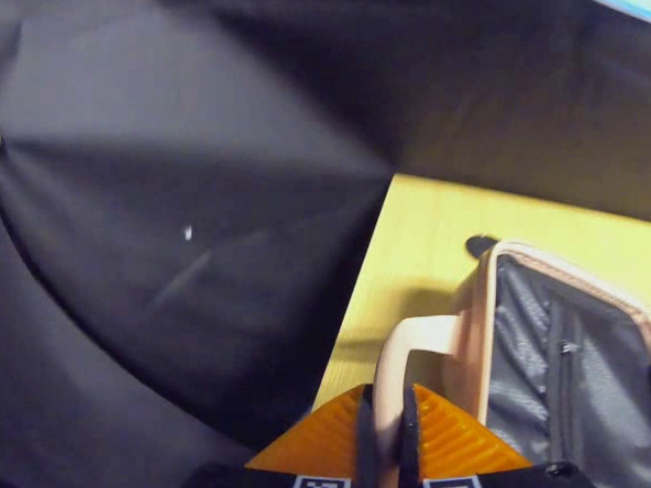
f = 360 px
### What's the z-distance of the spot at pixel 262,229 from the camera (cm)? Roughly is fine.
49 cm

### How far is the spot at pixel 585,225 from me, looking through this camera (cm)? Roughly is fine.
43 cm

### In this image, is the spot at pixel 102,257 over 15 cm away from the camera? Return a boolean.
true

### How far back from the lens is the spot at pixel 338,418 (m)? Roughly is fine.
0.10 m

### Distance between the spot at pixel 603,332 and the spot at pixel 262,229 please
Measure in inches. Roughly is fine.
17 in

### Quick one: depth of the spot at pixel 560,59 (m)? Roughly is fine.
0.25 m

